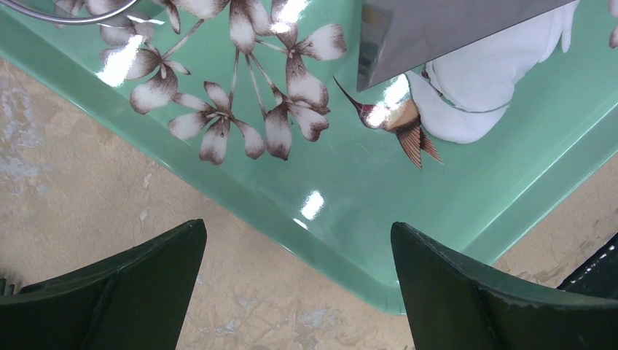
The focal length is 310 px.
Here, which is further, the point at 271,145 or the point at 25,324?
the point at 271,145

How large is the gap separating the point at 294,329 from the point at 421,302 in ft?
0.488

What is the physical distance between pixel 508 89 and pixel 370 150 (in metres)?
0.089

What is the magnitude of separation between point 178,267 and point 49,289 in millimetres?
50

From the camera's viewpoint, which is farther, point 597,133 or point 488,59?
point 597,133

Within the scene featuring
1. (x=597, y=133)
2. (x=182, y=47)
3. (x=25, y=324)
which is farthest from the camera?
(x=597, y=133)

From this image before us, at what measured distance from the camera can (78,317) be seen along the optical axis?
0.069m

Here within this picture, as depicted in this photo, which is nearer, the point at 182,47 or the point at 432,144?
the point at 182,47

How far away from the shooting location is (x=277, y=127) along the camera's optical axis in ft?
0.571

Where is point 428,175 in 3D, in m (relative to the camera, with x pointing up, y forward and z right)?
(0.002, 0.197, 0.072)

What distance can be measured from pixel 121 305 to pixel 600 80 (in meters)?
0.270

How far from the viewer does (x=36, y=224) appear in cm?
17.6

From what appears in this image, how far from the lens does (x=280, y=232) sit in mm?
195

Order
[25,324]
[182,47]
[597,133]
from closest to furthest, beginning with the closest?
[25,324]
[182,47]
[597,133]

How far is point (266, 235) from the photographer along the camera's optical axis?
0.193 m

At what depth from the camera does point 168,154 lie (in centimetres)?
17.0

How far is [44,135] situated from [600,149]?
0.337 m

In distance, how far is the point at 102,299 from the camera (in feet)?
0.249

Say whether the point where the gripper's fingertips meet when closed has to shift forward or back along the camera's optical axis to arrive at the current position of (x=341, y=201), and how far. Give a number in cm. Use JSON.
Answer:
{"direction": "forward", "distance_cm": 4.7}

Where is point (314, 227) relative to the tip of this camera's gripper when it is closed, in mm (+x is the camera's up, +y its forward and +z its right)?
(-7, 51, 8)

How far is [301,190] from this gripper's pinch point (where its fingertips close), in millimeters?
44

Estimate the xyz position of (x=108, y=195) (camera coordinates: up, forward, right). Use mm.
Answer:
(-10, 176, -116)

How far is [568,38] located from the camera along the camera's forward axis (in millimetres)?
178

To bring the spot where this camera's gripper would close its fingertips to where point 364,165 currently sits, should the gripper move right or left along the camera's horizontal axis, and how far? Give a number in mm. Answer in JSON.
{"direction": "right", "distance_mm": 38}

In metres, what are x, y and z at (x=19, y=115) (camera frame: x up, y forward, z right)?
(0.031, 0.156, -0.148)

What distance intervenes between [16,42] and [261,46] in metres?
0.111

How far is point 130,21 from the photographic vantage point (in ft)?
0.484
